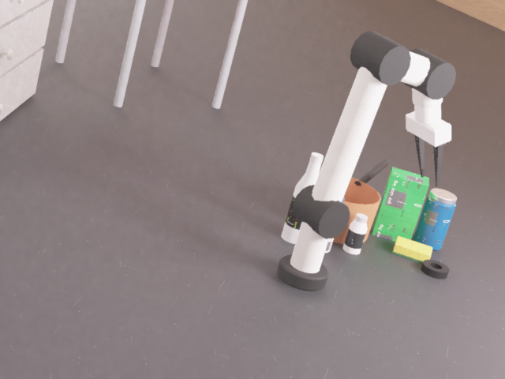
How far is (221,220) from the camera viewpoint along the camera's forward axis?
2.851m

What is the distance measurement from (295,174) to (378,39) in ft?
2.974

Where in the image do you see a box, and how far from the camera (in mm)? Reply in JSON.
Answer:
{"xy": [400, 205], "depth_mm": 2985}

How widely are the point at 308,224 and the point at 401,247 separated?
0.442m

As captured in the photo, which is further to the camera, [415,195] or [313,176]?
[415,195]

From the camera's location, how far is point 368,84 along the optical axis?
2.466m

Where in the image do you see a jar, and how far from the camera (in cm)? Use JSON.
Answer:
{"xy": [435, 218], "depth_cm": 298.7}

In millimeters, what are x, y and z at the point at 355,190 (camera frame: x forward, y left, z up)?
(3053, -277, -3)

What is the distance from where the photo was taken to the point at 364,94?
247.3 cm

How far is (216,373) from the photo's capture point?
7.081 ft

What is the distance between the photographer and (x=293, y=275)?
2.589 metres

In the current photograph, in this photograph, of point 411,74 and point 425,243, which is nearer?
point 411,74

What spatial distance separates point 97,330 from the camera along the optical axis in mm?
2194

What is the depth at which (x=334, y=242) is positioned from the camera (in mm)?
2910

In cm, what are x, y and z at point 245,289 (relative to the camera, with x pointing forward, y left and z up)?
(252.5, 1.7, -22.2)

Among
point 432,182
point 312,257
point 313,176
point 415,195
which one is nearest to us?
point 312,257

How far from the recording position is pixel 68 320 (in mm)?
2202

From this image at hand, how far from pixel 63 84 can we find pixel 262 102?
72.5cm

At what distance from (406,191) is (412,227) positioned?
0.335 feet
